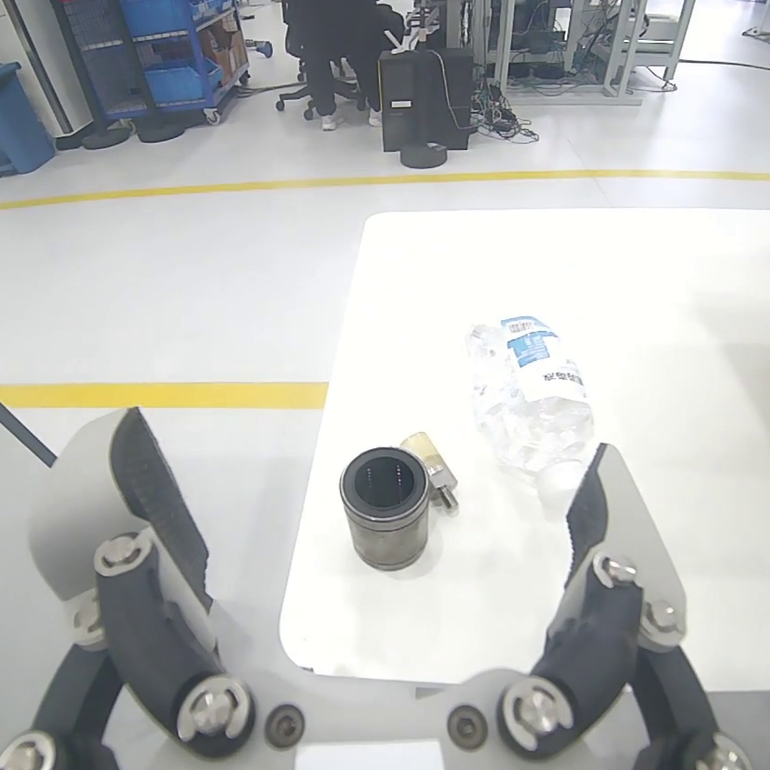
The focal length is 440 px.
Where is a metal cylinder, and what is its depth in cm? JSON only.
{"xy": [387, 515], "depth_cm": 23.6}
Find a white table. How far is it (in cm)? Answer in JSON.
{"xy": [651, 262], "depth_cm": 50.7}
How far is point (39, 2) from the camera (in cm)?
228.6
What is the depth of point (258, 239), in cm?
186.1
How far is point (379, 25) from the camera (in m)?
2.423
